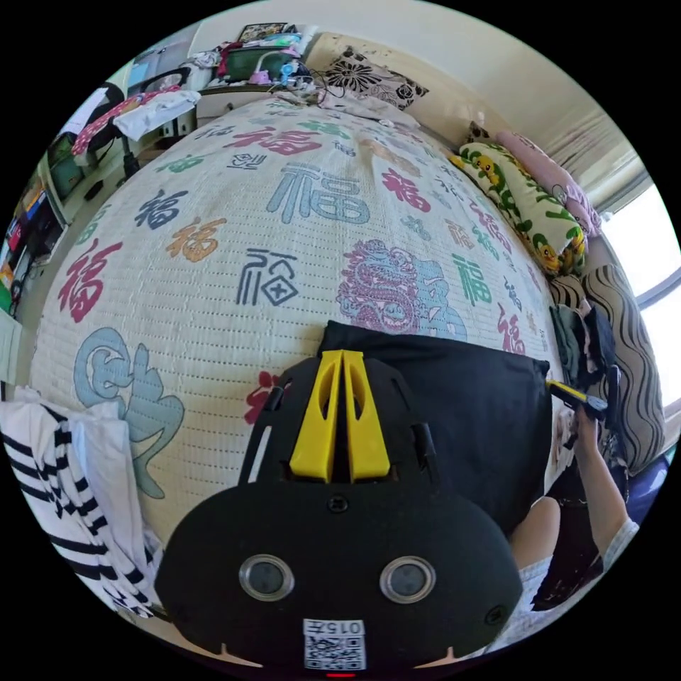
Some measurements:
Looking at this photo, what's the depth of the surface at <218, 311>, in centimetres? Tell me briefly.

The camera sees the surface at <218, 311> at a depth of 15.4 cm.

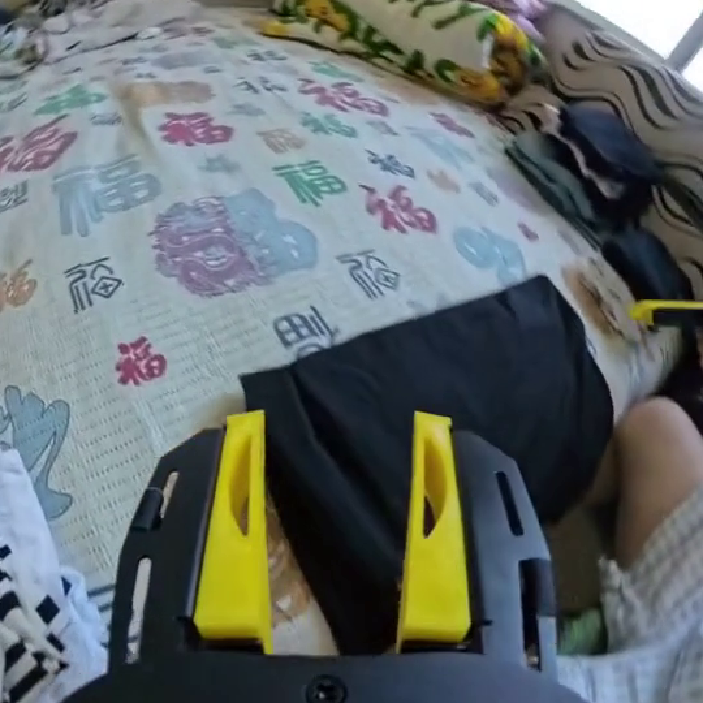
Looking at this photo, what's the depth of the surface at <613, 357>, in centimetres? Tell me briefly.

The camera sees the surface at <613, 357> at a depth of 55.5 cm.

